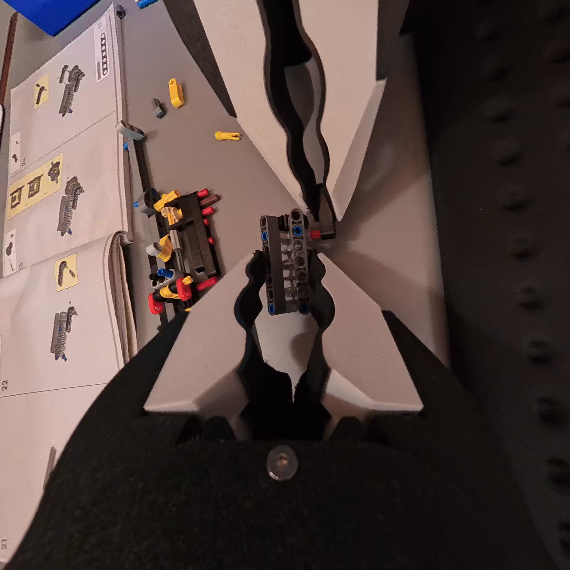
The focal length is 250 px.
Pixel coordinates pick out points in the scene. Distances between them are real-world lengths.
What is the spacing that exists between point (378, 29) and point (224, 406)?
12.2 centimetres

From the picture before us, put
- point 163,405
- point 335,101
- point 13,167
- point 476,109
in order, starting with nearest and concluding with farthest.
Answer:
1. point 163,405
2. point 335,101
3. point 476,109
4. point 13,167

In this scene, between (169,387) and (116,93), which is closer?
(169,387)

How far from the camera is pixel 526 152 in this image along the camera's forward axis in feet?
0.368

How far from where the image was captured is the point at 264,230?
14.3 cm

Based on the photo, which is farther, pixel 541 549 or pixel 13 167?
pixel 13 167

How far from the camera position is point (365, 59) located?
0.284 feet

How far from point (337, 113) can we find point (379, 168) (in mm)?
66

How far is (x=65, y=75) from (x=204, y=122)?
0.754ft

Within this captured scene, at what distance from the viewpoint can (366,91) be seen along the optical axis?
0.092 meters

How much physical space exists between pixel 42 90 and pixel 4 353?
30.8cm

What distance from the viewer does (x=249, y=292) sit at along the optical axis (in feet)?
0.344

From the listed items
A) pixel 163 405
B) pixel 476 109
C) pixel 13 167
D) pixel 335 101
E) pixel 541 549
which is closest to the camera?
pixel 541 549

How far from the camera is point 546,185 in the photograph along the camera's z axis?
4.25 inches

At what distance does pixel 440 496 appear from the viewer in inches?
1.77

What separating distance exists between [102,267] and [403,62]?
25.6cm

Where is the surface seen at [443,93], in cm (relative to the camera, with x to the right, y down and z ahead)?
(8.3, -10.0, 13.3)

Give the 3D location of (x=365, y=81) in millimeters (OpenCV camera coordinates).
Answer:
(28, -72, 90)

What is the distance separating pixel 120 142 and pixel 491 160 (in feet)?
0.950

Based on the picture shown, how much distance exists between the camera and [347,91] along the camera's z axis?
0.094 metres

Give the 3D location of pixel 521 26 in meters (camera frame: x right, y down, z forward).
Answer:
(0.111, -0.121, 0.119)

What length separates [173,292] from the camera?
0.555ft

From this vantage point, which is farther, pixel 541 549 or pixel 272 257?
pixel 272 257
